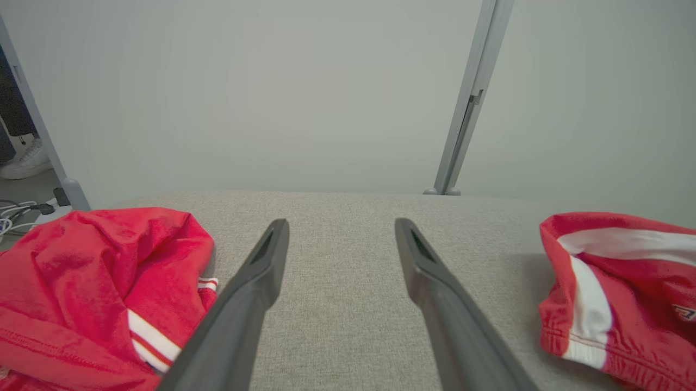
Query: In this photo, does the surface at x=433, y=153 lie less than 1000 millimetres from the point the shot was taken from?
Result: yep
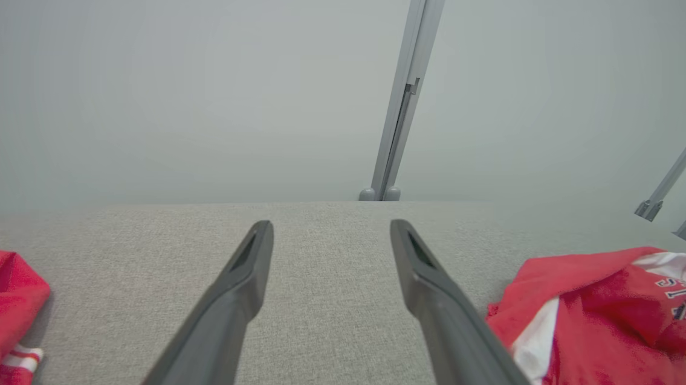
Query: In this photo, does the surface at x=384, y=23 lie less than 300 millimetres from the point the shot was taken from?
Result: nope
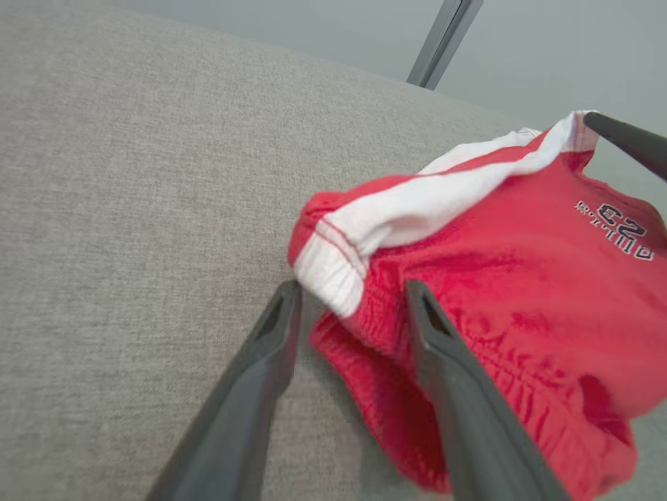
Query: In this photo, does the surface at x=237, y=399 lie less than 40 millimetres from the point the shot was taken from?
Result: nope
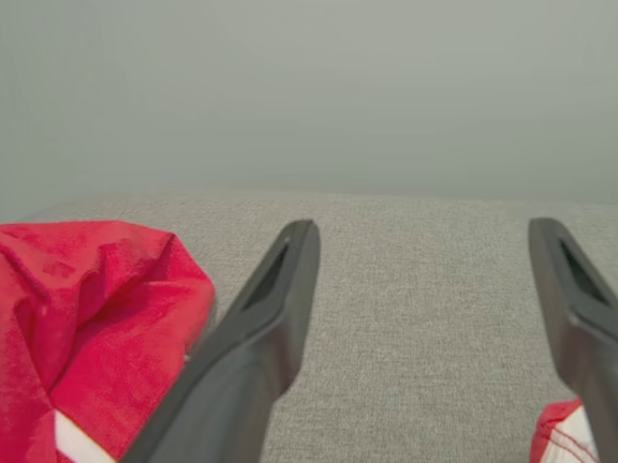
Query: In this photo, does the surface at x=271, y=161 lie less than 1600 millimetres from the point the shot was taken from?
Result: yep
